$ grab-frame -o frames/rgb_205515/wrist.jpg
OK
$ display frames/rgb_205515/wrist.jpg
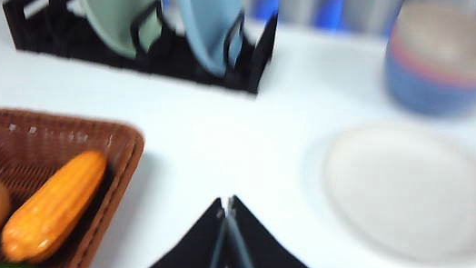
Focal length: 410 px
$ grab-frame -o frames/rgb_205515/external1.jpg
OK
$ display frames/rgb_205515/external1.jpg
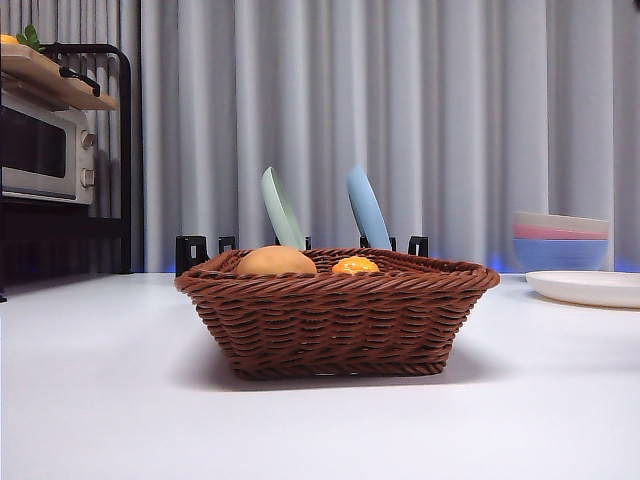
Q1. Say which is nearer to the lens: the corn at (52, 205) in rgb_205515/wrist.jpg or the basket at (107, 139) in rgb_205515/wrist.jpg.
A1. The corn

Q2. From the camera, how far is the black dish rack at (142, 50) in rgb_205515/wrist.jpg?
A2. 62.8 cm

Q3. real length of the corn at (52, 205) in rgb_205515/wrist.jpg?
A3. 13.3 cm

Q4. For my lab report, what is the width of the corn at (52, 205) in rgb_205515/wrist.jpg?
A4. 4.6 cm

